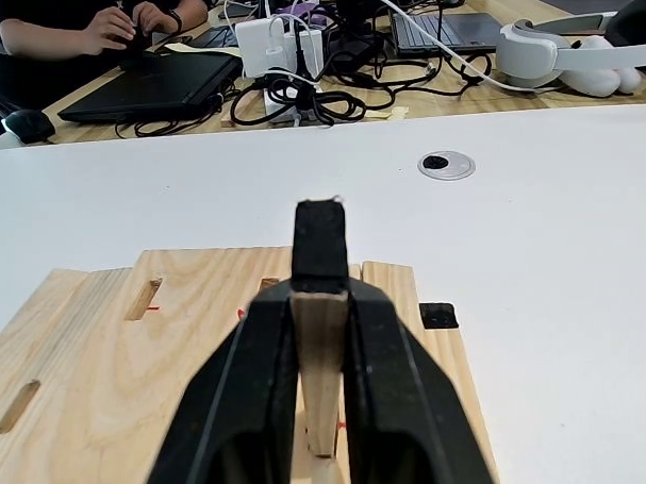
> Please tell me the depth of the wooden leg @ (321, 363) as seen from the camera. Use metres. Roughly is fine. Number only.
0.08
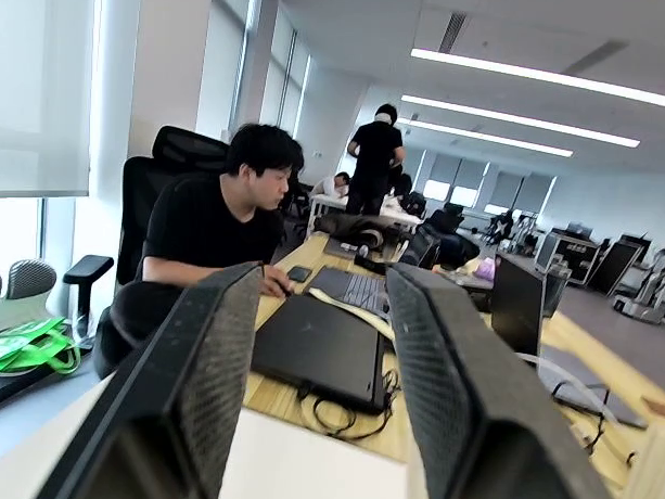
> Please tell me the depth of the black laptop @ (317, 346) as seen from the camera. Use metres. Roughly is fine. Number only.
0.63
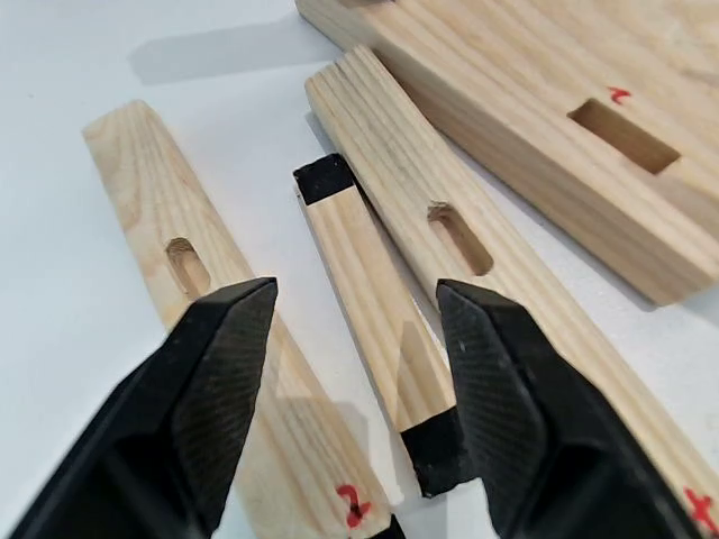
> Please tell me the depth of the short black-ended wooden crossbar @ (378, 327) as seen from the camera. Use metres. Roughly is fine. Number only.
0.12
